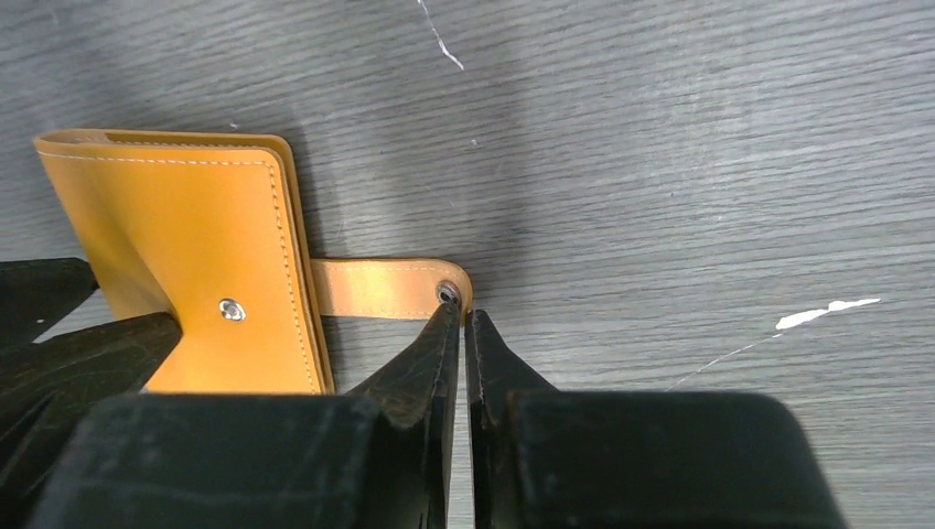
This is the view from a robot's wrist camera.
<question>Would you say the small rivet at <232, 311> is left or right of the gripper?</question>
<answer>left</answer>
